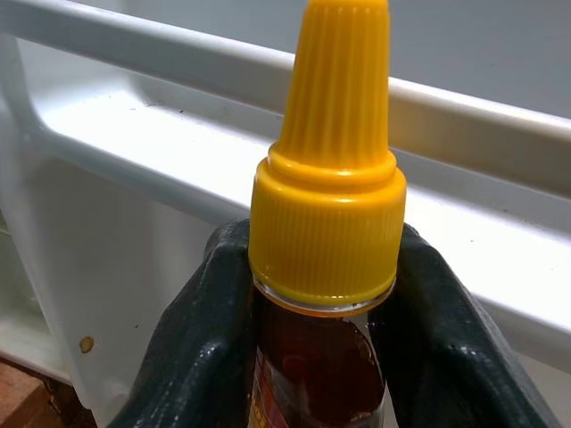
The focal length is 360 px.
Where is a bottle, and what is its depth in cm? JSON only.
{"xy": [327, 218], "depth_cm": 5.6}
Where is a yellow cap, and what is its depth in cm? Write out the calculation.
Pixel: (327, 198)
Edges: (270, 148), (393, 156)
Size in the image = √((393 − 270)² + (156 − 148)²) = 123 px
Physical size ≈ 2.1 cm
Depth = focal length × physical size ÷ size in the image = 360 × 2.1 ÷ 123 = 6.1 cm
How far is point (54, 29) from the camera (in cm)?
11.6
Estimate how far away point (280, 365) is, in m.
0.070
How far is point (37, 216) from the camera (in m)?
0.173
